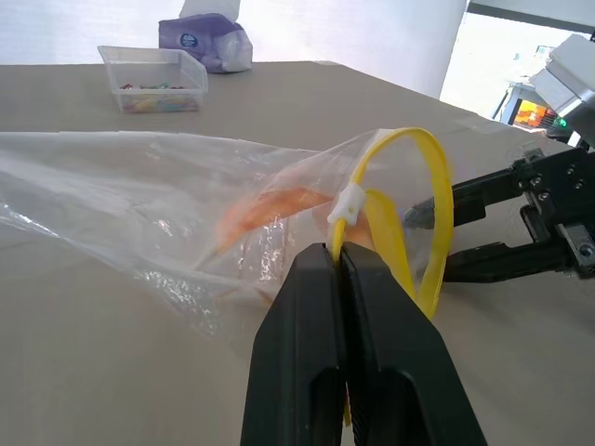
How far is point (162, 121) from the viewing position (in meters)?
0.364

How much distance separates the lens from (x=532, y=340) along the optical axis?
19.1 cm

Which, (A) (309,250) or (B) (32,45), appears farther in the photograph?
(B) (32,45)

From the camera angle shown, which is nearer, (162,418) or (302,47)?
(162,418)

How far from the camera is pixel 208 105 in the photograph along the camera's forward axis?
428 millimetres

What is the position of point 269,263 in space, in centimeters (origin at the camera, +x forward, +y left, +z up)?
(13.5, 1.0, -1.5)

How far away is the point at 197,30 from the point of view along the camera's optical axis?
0.539 m

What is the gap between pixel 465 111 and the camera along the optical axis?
59.3 cm

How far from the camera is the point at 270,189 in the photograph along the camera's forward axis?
154 millimetres

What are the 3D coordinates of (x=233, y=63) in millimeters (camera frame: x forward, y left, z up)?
(560, 98, 246)

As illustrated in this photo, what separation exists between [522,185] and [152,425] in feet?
0.660

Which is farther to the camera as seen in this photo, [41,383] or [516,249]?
[516,249]

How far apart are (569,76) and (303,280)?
14.3 cm

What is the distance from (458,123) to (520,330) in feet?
1.352

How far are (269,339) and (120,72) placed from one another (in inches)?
17.73

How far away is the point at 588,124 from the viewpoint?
14.7 centimetres

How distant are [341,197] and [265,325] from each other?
4.7 cm

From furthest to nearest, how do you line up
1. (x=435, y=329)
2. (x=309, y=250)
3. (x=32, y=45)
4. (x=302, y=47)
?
1. (x=302, y=47)
2. (x=32, y=45)
3. (x=309, y=250)
4. (x=435, y=329)

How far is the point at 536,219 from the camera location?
0.592 feet

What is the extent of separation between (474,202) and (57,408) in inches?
8.40

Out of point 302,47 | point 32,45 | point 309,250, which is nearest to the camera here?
point 309,250

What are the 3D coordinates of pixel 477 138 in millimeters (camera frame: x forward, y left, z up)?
(480, -237, 112)

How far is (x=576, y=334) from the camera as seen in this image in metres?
0.200
